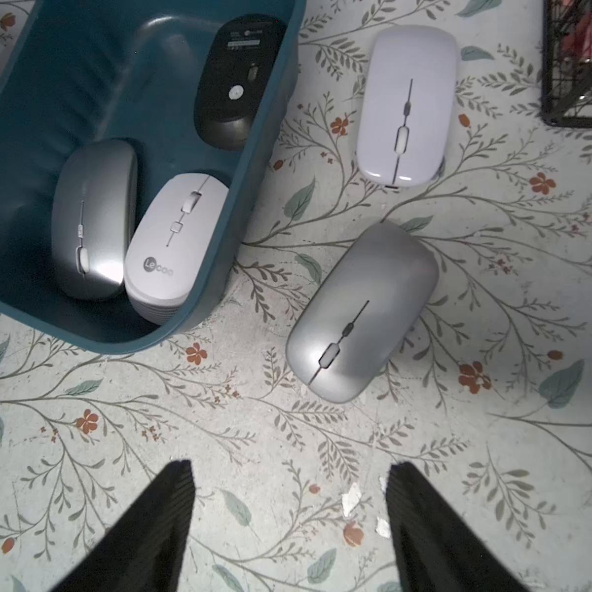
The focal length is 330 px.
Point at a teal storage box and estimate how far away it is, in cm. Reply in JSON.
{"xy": [105, 68], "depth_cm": 24.8}
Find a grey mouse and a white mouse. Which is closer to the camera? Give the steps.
Grey mouse: at (358, 317), depth ≈ 19.5 cm
White mouse: at (414, 58), depth ≈ 21.7 cm
Comparison: 19.5 < 21.7
Answer: grey mouse
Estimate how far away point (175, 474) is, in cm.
8.6
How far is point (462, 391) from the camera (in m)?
0.208
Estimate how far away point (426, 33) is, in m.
0.224
